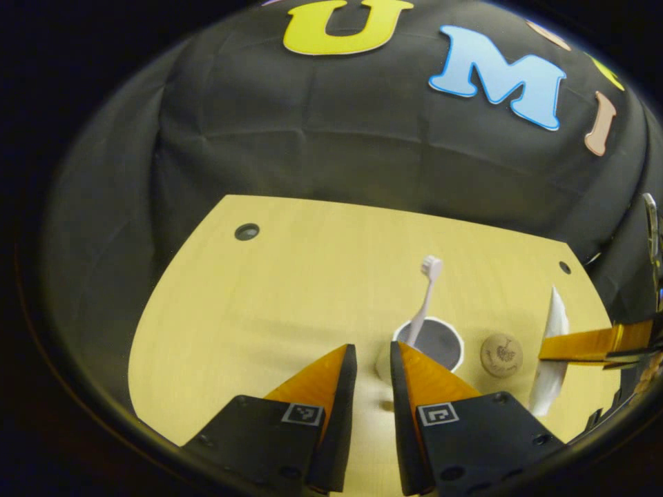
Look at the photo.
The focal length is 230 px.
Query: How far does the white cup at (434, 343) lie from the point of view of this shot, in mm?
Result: ~227 millimetres
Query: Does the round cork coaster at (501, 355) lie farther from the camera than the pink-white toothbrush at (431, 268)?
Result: yes
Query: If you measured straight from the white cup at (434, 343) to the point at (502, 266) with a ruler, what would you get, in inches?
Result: ~13.1 inches
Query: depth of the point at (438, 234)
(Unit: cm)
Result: ~47.7 centimetres
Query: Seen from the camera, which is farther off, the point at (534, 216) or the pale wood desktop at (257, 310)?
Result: the point at (534, 216)
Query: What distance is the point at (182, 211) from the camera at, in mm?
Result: ~744 millimetres
